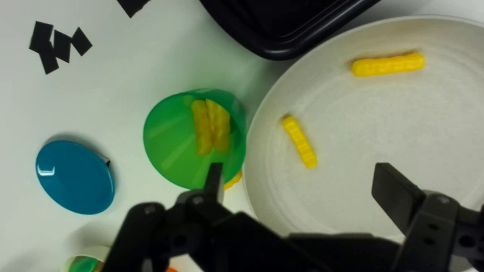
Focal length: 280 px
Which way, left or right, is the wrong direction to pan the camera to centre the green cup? right
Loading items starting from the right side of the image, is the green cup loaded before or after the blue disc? before
